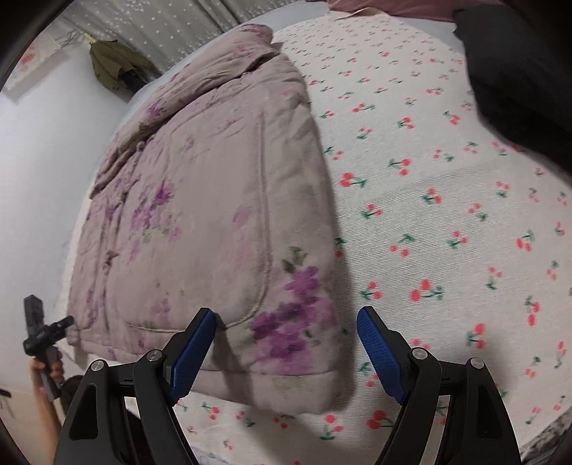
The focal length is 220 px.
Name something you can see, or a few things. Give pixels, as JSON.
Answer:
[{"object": "grey dotted curtain", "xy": [186, 25]}, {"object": "black cushion", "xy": [518, 72]}, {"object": "olive garment", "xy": [110, 64]}]

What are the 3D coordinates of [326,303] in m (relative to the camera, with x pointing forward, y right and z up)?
(0.100, 0.018, -0.026)

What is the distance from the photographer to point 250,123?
167mm

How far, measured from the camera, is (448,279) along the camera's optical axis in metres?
0.093

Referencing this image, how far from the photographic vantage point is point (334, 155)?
0.480 feet

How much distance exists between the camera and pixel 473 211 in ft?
0.311

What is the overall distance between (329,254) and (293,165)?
6.3 centimetres

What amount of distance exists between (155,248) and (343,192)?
0.157m

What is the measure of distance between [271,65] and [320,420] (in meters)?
0.332

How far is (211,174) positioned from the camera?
0.163 metres

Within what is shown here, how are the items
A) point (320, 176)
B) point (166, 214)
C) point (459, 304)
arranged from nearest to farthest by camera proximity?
point (459, 304), point (320, 176), point (166, 214)

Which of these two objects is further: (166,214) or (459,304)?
(166,214)

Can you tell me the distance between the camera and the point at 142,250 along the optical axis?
17.5 centimetres

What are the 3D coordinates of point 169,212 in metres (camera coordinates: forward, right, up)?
(0.172, -0.104, 0.032)

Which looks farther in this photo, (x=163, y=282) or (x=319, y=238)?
(x=163, y=282)

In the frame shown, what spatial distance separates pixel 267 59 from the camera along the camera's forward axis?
0.716 feet

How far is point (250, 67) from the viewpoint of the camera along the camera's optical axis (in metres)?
0.222

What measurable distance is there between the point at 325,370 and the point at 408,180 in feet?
0.388
